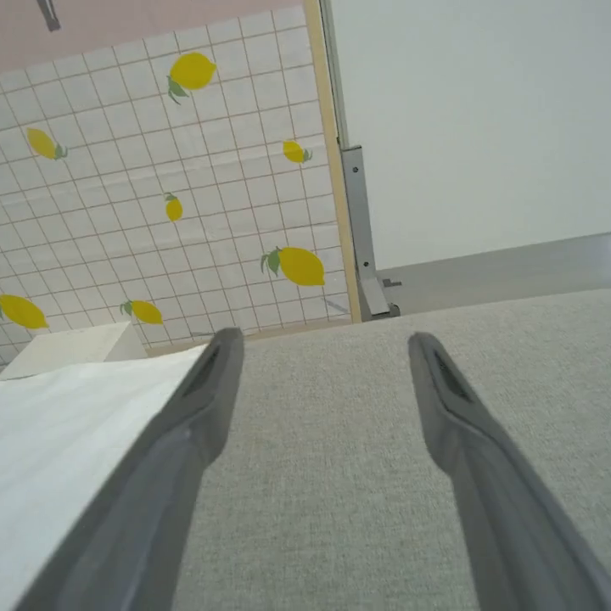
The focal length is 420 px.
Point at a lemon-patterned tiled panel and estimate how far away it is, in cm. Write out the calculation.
Position in the image: (64, 213)
Edge pixels: (23, 71), (62, 328)
Apparent size = √((62 − 23)² + (328 − 71)²) = 260 px
True size ≈ 48.0 cm
Distance from the camera = focal length × true size / apparent size = 420 × 48.0 / 260 = 77.5 cm
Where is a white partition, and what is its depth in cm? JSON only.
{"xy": [574, 110], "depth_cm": 83.3}
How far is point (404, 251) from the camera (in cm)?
98.9
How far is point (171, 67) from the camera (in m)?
0.630
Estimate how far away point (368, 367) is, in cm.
26.7
